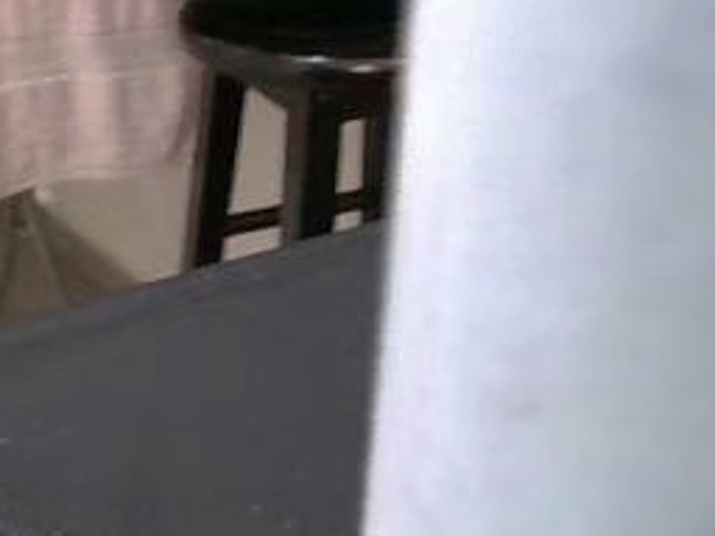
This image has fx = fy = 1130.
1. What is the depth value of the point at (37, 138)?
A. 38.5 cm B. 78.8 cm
B. 78.8 cm
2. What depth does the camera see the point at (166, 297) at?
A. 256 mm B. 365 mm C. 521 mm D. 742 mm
B. 365 mm
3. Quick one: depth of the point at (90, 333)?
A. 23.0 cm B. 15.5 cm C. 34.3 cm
C. 34.3 cm
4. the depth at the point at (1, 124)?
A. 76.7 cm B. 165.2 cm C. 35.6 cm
A. 76.7 cm
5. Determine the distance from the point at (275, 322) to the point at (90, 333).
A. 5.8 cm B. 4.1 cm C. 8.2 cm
A. 5.8 cm
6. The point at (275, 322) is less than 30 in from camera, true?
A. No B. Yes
B. Yes
